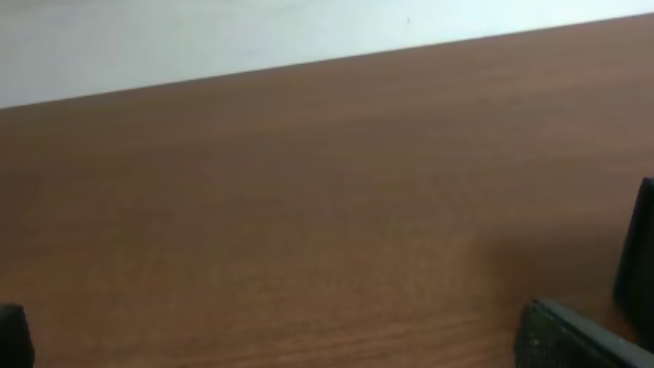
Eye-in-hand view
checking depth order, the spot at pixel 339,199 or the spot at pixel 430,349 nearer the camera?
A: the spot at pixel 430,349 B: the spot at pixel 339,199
A
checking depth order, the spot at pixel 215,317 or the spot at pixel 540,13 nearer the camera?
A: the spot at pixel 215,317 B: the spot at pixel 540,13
A
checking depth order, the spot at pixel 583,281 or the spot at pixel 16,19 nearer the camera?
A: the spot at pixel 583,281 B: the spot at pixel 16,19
A
